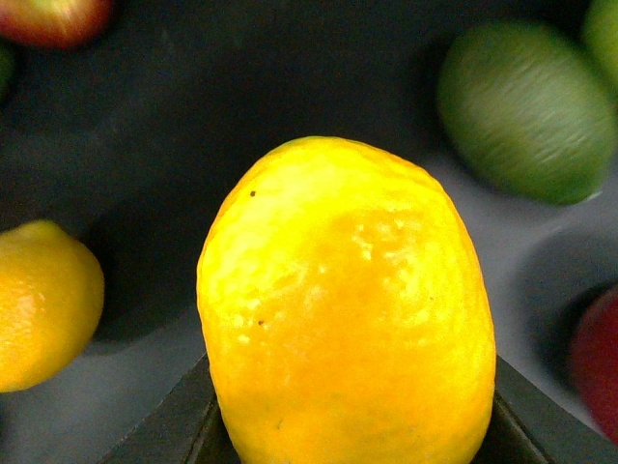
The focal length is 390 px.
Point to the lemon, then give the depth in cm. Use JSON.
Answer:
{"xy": [349, 300], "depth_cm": 5.9}

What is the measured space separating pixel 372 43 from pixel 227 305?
0.192 meters

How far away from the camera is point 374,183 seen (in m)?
0.066

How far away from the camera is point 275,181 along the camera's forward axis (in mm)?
67

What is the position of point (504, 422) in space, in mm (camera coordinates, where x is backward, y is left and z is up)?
(-68, -35, -33)

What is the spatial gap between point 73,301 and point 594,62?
257mm

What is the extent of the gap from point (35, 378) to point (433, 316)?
0.201 m

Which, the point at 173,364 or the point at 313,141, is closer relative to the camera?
the point at 313,141

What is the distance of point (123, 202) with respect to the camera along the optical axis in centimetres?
23.4

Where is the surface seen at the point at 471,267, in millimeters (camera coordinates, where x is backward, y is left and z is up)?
(-70, -30, -6)

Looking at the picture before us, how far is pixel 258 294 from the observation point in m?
0.062

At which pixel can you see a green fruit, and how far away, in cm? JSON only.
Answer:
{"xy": [526, 110], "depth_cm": 15.1}

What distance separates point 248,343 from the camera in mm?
62

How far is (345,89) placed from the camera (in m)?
0.212

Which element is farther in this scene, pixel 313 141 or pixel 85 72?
pixel 85 72

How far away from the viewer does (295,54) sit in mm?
219

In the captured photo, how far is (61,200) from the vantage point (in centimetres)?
24.1

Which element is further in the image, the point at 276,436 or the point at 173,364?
the point at 173,364

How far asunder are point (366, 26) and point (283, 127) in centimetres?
7.1
